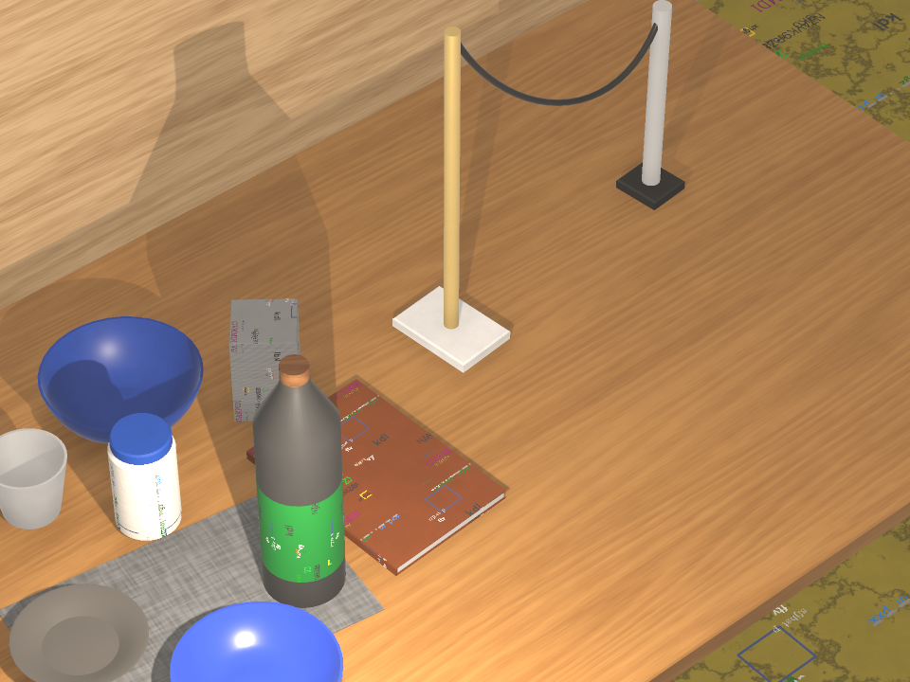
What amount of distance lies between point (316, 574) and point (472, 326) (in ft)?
1.458

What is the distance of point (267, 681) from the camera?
292.2cm

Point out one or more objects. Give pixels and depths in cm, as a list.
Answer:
- jar (144, 476): 299.1 cm
- cup (31, 477): 311.3 cm

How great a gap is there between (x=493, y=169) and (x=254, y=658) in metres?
0.823

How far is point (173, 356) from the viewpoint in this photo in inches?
126.87

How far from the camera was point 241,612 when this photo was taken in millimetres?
2946

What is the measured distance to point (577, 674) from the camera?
293.7 cm

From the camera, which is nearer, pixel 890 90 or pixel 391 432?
pixel 391 432

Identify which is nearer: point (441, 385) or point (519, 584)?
point (519, 584)

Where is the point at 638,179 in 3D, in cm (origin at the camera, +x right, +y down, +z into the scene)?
(22.2, -19.6, 347.8)

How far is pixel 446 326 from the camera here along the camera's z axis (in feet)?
10.777

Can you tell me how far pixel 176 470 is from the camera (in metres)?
3.029

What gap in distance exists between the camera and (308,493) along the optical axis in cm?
288.1

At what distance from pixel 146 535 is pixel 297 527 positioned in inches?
8.64

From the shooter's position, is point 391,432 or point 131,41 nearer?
point 391,432

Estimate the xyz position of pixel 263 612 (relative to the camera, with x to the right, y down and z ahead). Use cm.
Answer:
(-19.7, 27.9, 294.9)

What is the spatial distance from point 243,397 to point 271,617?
0.317 meters

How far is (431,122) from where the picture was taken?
3.578m
